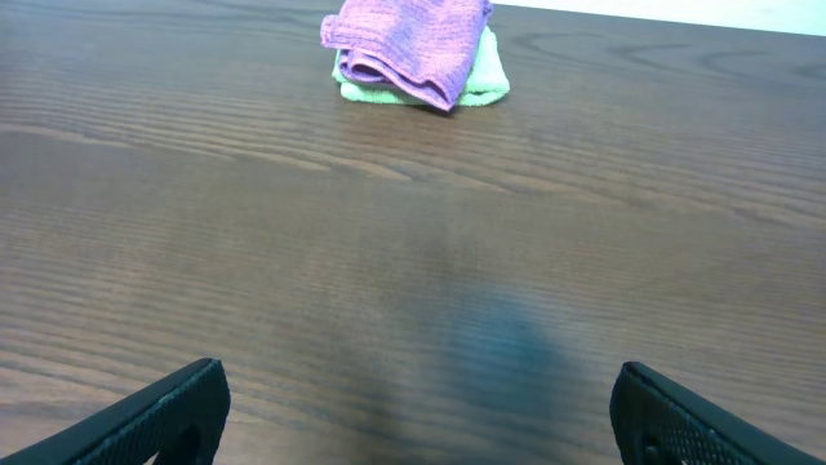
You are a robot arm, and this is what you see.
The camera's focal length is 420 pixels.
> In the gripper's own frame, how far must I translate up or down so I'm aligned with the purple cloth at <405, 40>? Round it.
Up: 0.06 metres.
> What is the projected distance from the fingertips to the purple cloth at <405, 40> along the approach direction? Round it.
0.32 metres.
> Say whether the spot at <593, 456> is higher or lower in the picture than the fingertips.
Lower.
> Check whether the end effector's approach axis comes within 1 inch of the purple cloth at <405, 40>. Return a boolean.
False
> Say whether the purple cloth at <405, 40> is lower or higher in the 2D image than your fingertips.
Higher.
